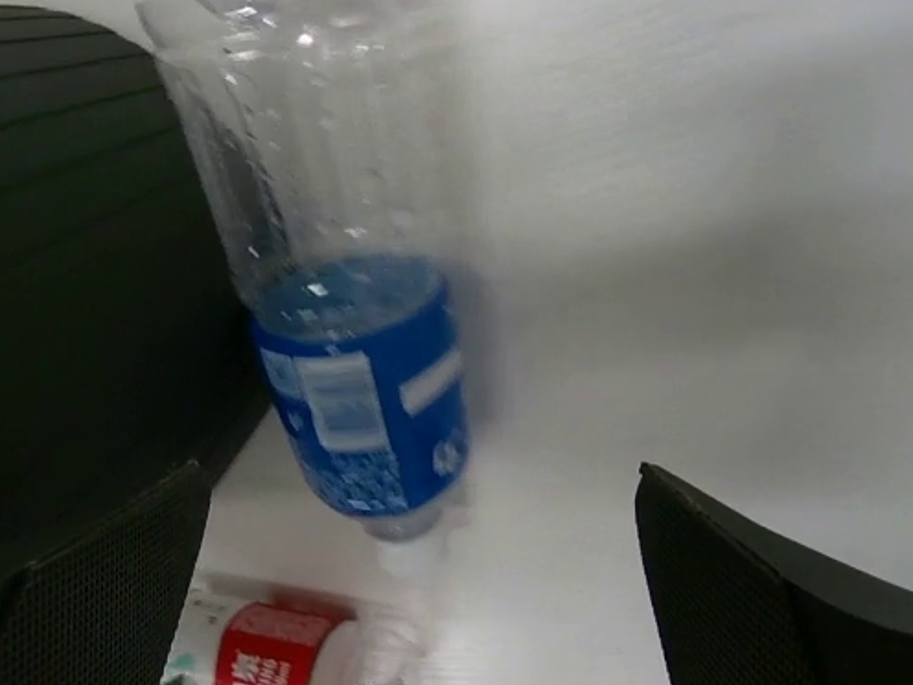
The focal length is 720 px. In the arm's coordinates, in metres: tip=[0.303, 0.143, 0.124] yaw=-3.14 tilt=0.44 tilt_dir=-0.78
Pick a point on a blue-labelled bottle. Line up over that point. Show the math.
Blue-labelled bottle: pixel (300, 56)
Where the gripper would land: (539, 273)
Gap right in the image ≈ -0.078 m
Gap up in the image ≈ 0.062 m
Image right, in the arm's axes = (cos(yaw), sin(yaw)) = (cos(-3.14), sin(-3.14)) = (-1.000, -0.002)
Image up, in the arm's axes = (-sin(yaw), cos(yaw)) = (0.002, -1.000)
Move = gap right × image right + gap up × image up = -0.078 × (-1.000, -0.002) + 0.062 × (0.002, -1.000) = (0.078, -0.062) m
Goal = tip + move = (0.303, 0.143) + (0.078, -0.062) = (0.381, 0.081) m
Length of the move = √(0.078² + (-0.062)²) = 0.100 m
Lined up already (within 0.02 m)? 0.100 ≥ 0.02, so no
